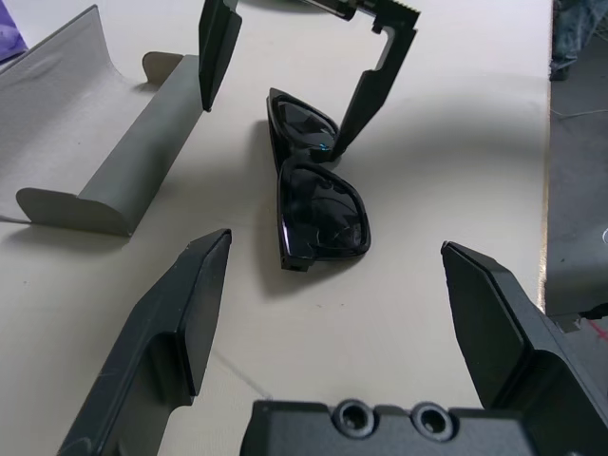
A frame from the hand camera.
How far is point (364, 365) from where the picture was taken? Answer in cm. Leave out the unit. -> 16.8
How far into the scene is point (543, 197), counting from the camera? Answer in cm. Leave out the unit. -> 24.2
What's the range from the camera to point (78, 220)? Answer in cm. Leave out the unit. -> 20.0
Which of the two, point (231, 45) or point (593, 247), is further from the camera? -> point (593, 247)
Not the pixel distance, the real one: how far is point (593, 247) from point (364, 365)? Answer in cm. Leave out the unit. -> 47.2
